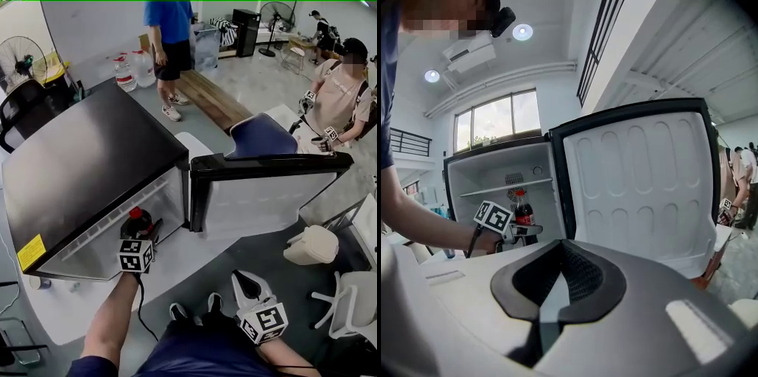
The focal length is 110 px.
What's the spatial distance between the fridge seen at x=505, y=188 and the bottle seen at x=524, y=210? 10.4 cm.
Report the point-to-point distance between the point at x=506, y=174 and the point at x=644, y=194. 55.0 cm.
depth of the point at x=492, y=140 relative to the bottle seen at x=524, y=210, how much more 269.5 cm.
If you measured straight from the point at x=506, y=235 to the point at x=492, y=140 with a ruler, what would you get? 403.1 cm.
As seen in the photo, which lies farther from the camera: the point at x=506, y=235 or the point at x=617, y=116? The point at x=506, y=235.
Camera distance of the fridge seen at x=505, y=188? 34.7 cm.
